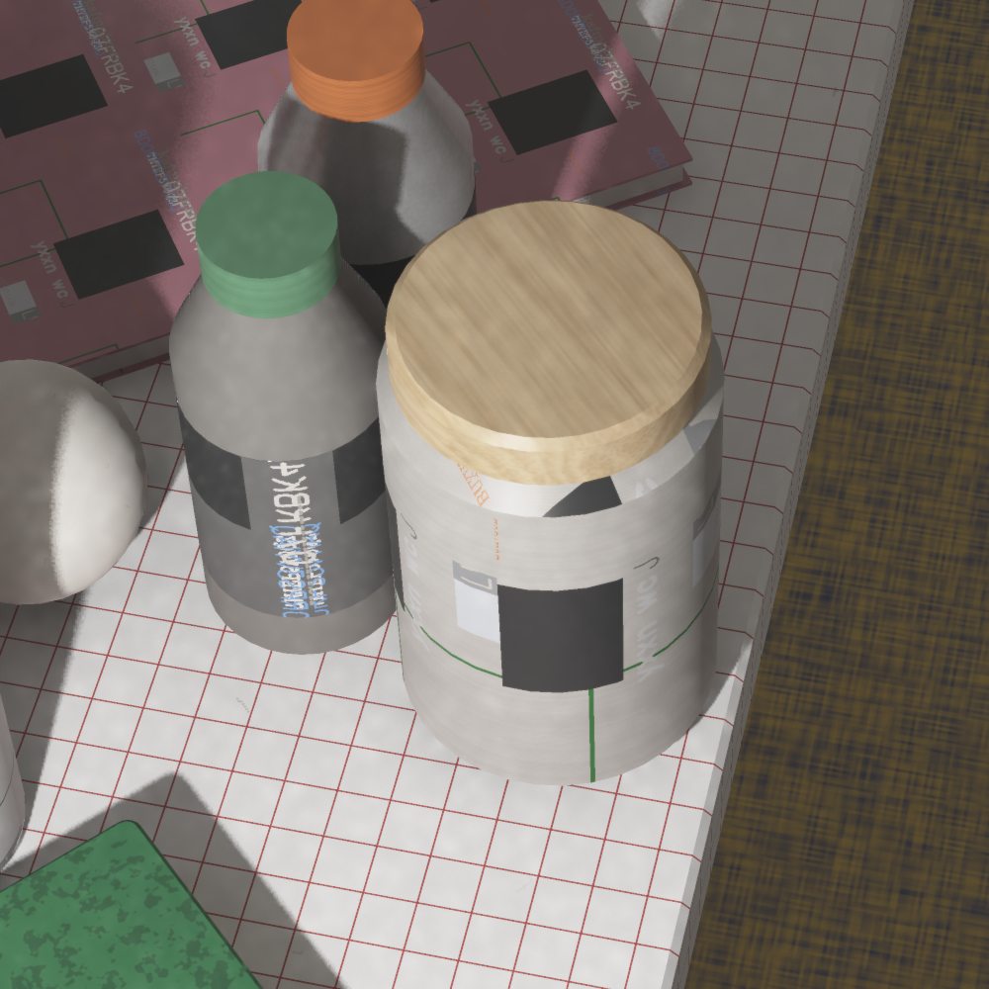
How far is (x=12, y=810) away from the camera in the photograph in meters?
0.838

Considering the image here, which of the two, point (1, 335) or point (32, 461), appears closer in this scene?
point (32, 461)

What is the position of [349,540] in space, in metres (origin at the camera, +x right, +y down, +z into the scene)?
(-0.033, 0.010, 0.850)

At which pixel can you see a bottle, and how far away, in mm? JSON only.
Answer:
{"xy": [284, 419], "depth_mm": 811}

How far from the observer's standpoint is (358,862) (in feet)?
2.775

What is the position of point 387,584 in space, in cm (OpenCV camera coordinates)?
(-2.5, 2.1, 87.5)

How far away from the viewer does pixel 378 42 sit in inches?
32.57

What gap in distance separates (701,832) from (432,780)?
62 millimetres

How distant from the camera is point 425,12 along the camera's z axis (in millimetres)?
989

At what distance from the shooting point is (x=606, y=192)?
0.955 m

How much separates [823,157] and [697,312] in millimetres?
204

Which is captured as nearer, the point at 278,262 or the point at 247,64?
the point at 278,262

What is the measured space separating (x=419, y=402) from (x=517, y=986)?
141 millimetres

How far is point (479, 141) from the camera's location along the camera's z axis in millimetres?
961

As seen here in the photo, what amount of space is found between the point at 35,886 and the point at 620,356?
174 mm

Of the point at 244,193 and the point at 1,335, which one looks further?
the point at 1,335

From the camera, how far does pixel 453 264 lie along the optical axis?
2.572 ft

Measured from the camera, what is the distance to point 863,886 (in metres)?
1.652
